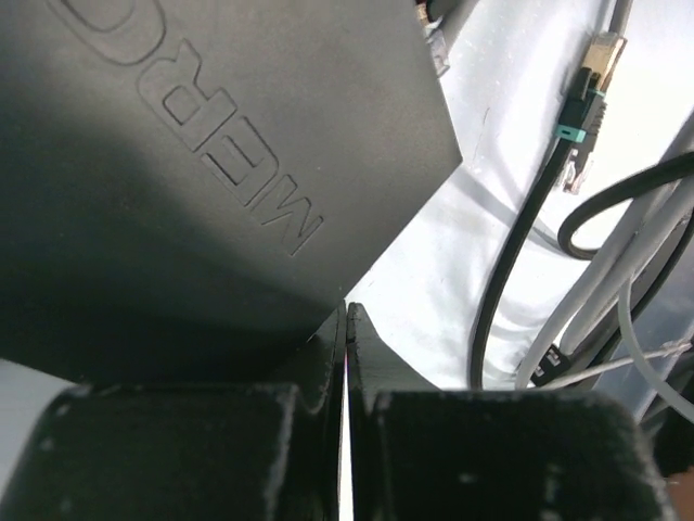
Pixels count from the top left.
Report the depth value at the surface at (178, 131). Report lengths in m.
0.068 metres.
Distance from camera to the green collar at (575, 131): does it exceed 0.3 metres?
No.
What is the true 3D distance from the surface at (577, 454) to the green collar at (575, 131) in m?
0.194 metres.
